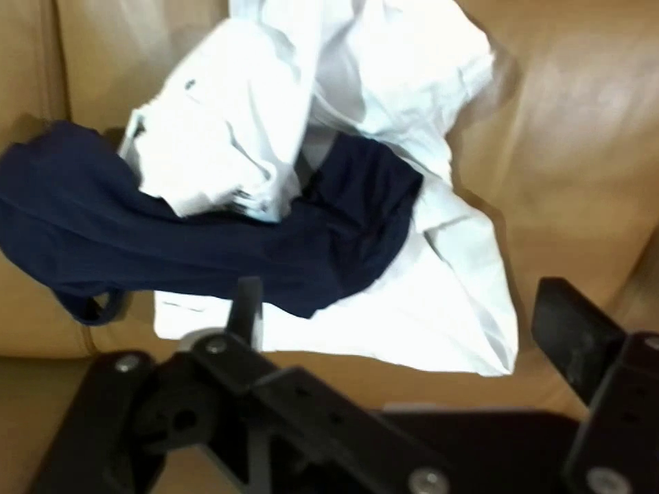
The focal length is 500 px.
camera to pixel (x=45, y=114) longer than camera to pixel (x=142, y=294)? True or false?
False.
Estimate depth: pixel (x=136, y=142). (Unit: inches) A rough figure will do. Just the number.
13
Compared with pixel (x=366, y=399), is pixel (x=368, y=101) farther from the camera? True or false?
False.
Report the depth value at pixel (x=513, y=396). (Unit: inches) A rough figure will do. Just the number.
22
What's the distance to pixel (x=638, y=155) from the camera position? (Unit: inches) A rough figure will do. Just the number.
18
